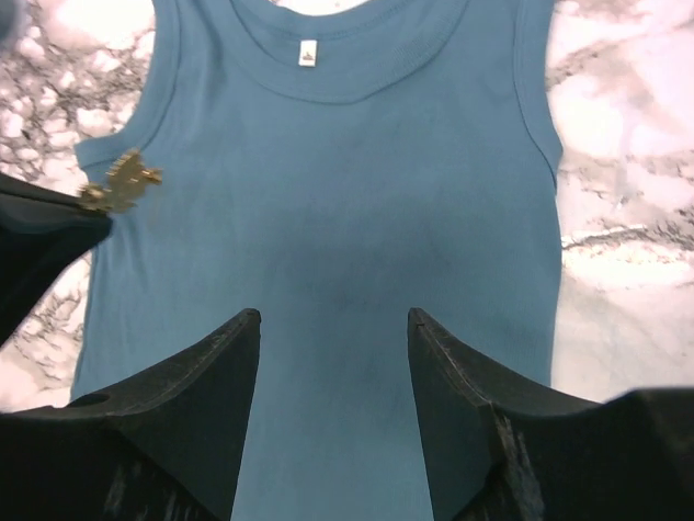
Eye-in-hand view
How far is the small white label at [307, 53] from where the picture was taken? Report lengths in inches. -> About 11 in.
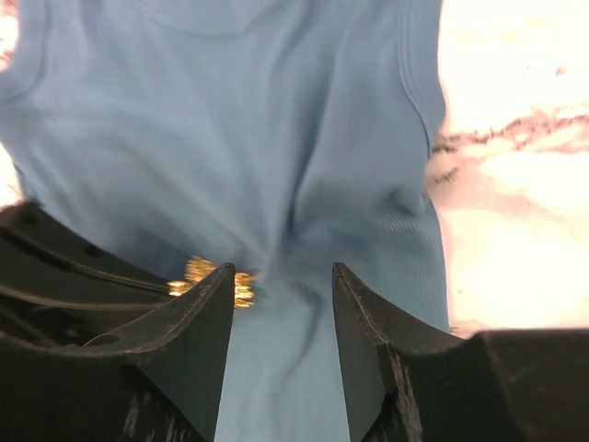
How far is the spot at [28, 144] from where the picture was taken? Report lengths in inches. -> About 11 in.
